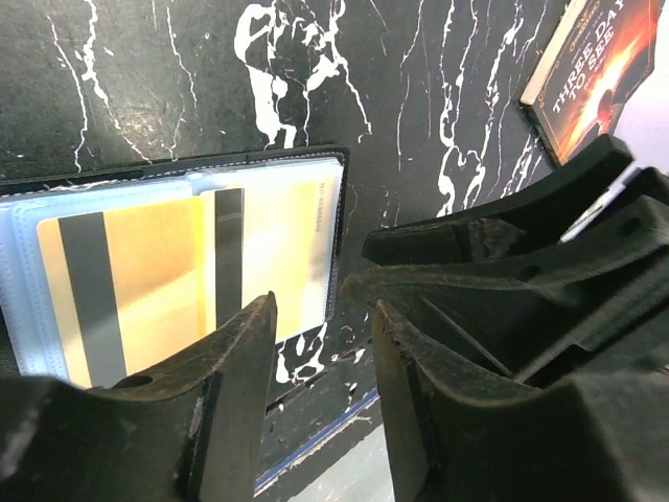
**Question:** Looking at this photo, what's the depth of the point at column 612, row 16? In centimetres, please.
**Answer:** 33.2 cm from the camera.

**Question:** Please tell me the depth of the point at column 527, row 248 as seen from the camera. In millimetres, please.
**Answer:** Maybe 193 mm.

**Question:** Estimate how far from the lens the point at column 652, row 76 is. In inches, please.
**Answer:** I'd say 19.6 in.

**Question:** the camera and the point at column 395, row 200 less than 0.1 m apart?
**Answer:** no

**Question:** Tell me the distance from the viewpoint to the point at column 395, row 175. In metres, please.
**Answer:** Maybe 0.246 m.

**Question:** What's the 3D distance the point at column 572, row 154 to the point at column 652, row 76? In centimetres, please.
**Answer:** Around 20.6 cm.

